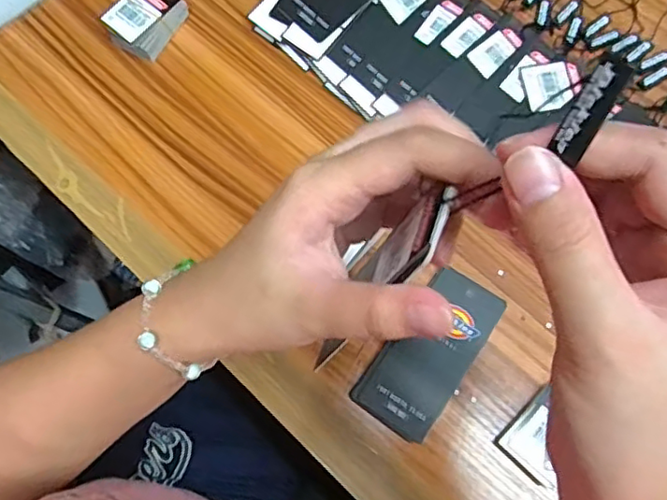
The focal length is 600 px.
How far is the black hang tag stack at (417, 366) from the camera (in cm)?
38.7
